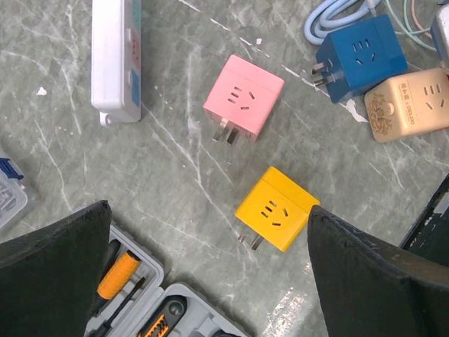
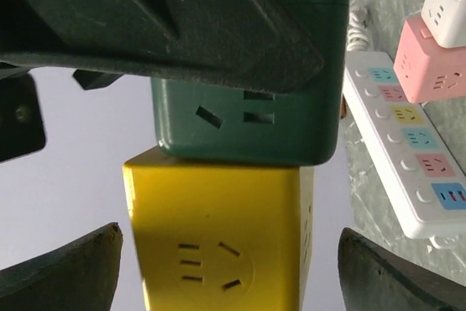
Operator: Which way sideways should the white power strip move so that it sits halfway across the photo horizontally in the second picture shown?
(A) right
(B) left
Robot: (B)
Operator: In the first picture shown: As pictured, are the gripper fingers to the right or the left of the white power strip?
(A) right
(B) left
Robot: (A)
